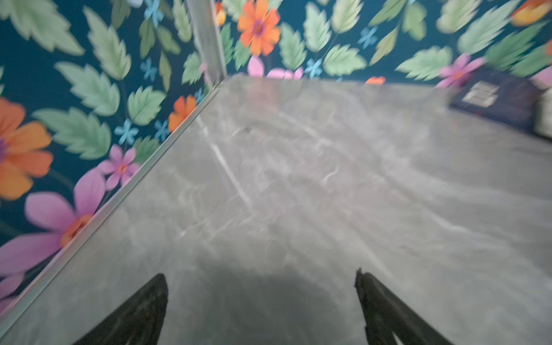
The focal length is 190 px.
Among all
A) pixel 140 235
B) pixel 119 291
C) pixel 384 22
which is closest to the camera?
pixel 119 291

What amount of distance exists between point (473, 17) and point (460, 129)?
18.7 cm

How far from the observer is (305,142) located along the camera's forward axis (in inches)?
10.04

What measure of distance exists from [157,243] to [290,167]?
0.153 metres

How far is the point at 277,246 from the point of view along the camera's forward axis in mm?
167

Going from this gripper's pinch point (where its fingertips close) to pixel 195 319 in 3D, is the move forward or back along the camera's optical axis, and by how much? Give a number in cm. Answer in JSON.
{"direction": "forward", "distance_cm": 4.2}

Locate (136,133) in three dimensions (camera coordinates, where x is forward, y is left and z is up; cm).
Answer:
(30.8, 20.5, 6.1)

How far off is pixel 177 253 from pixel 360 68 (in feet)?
1.401

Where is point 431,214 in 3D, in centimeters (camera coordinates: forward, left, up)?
(17.7, -15.3, -3.4)

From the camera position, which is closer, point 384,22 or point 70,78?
point 70,78

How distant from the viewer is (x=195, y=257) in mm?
166

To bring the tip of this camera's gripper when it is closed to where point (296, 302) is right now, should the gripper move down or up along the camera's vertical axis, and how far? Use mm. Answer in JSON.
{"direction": "down", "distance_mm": 36}

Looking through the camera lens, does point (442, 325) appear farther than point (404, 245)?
No

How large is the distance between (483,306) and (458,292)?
0.013m

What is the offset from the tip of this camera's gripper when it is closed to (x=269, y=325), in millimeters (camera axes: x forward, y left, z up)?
(38, -4, -46)

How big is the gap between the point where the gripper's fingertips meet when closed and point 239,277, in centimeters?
6.7

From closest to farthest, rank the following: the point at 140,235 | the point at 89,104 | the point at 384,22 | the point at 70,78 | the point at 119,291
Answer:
the point at 119,291 → the point at 140,235 → the point at 70,78 → the point at 89,104 → the point at 384,22

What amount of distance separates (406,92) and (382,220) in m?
0.263

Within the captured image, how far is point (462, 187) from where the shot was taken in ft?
0.640

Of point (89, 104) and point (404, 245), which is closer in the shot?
point (404, 245)

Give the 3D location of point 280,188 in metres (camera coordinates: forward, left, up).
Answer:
(0.207, -0.016, -0.014)

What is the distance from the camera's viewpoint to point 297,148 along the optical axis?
0.248 metres

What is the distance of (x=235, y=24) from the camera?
393mm

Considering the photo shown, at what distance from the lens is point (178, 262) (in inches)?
6.43

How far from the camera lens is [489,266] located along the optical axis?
0.481 feet

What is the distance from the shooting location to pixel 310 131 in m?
0.271

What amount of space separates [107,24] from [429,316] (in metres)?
0.427
